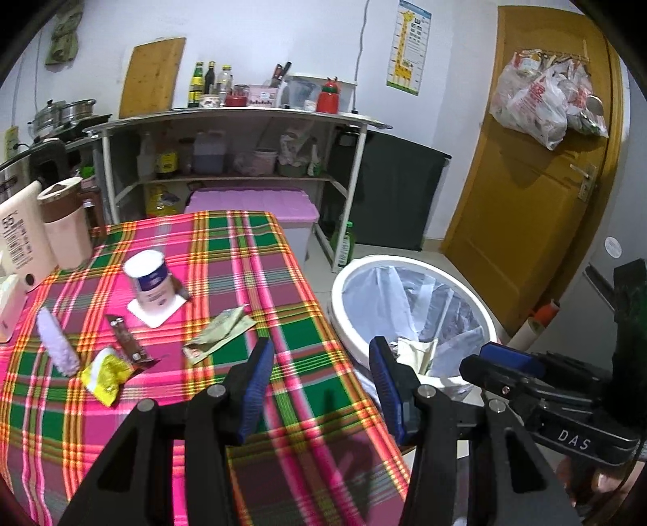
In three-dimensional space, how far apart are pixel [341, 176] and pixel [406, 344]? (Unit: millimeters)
Around 995 millimeters.

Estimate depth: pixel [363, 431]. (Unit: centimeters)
Around 17.8 centimeters.

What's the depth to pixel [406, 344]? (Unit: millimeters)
Around 344 millimeters.

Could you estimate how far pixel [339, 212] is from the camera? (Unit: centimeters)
Around 122.2 centimeters.

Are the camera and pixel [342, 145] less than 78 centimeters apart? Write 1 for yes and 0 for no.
0

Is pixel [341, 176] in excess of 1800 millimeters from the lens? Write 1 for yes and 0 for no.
0

